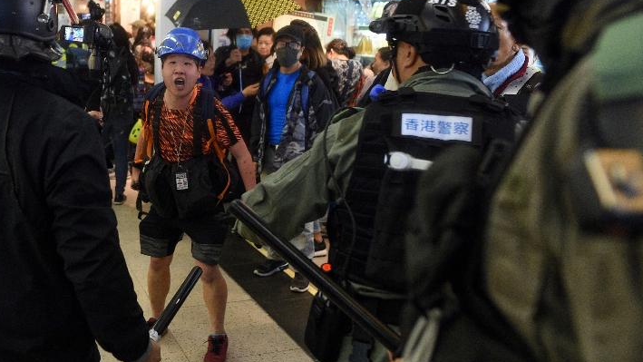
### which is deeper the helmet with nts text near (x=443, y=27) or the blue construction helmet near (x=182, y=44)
The blue construction helmet.

